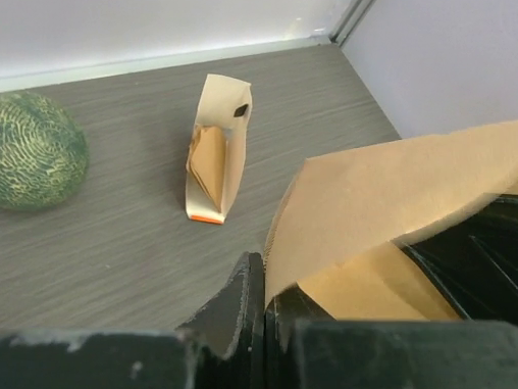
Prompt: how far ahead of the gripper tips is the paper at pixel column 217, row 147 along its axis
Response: 322 mm

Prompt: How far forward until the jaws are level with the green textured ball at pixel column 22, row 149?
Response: 203 mm

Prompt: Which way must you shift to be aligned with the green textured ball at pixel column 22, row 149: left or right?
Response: left

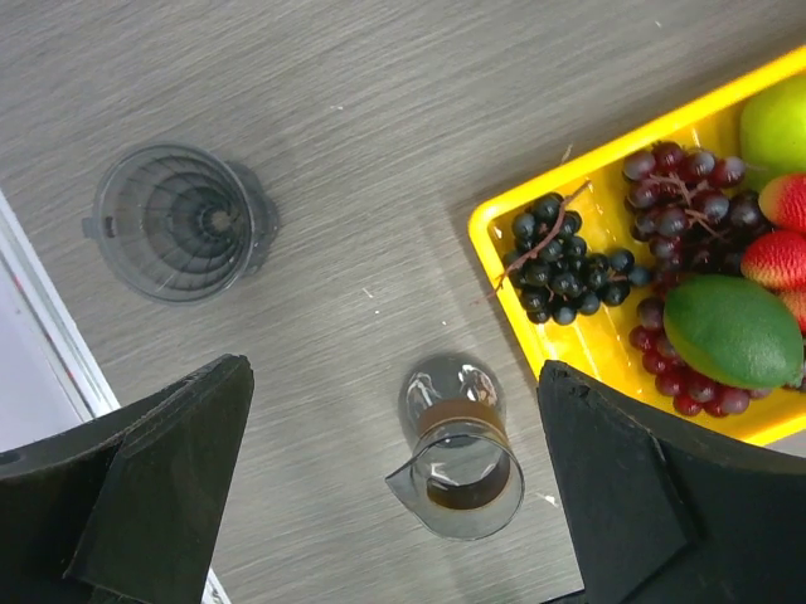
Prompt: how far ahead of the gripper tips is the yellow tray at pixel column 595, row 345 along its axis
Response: 150 mm

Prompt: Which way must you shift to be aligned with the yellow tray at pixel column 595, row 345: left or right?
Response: right

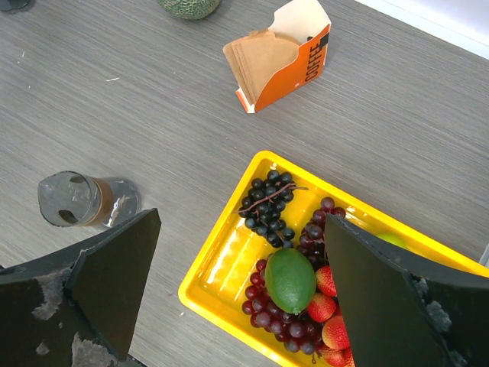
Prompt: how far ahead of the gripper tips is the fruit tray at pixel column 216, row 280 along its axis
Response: 102 mm

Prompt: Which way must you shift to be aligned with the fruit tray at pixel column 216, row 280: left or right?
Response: left

